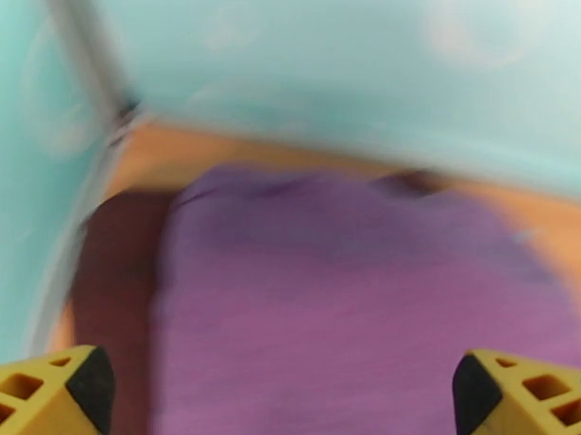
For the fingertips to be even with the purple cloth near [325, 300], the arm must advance 0.120 metres.
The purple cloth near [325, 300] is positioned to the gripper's right.
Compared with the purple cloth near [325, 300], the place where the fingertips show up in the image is lower.
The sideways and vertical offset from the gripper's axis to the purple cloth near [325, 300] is 0.022 metres to the right and 0.087 metres down.
